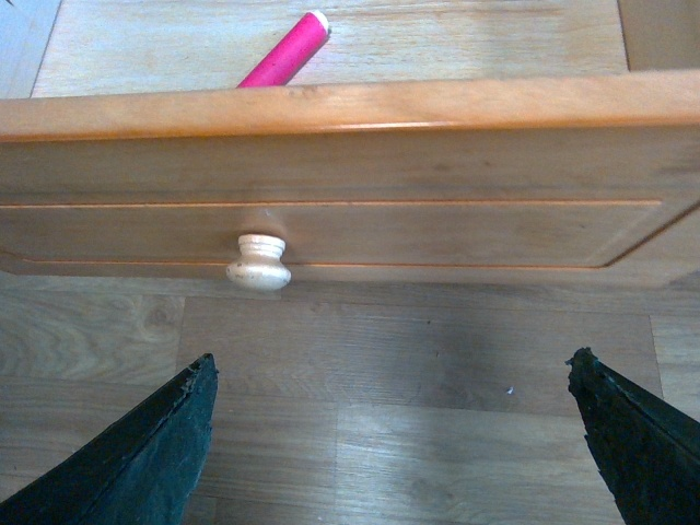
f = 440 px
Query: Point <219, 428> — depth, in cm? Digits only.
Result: 48.1
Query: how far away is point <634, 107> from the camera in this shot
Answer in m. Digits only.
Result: 0.095
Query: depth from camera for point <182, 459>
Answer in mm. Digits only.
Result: 82
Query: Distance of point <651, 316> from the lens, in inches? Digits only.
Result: 18.0
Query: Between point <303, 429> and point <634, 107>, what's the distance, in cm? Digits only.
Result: 44.4
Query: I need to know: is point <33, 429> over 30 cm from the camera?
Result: yes
